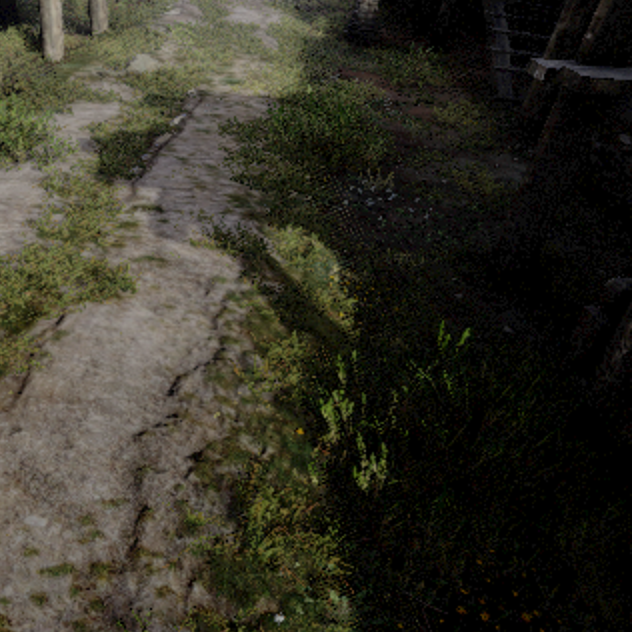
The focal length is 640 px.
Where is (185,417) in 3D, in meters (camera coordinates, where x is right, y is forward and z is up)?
(-0.84, 4.14, -0.61)

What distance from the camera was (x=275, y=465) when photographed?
407 cm

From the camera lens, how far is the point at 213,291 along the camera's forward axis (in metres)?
5.42

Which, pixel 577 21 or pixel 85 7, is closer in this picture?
pixel 577 21

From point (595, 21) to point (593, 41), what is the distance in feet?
0.57

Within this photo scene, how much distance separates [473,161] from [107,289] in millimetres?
7021

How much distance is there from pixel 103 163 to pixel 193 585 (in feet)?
17.4

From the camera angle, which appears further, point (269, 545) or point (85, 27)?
point (85, 27)

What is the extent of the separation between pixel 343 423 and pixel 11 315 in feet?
8.43

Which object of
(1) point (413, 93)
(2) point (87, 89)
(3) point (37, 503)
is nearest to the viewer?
(3) point (37, 503)

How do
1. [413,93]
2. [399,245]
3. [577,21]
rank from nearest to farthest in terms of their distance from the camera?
[399,245] → [577,21] → [413,93]

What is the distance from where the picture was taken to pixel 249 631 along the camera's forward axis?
3.25 meters

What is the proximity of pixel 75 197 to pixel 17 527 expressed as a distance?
4.10m

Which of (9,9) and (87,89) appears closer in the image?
(87,89)

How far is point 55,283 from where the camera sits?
5162 mm

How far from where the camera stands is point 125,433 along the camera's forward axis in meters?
3.95

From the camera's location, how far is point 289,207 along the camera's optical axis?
287 inches

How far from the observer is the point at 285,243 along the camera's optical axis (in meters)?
6.55

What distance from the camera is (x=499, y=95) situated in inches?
522

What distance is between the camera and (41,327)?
465 cm

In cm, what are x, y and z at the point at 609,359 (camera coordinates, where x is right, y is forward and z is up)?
(203, 476, -25)

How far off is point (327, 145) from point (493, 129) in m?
4.38

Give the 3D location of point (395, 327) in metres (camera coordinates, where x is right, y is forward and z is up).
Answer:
(0.66, 5.69, -0.05)
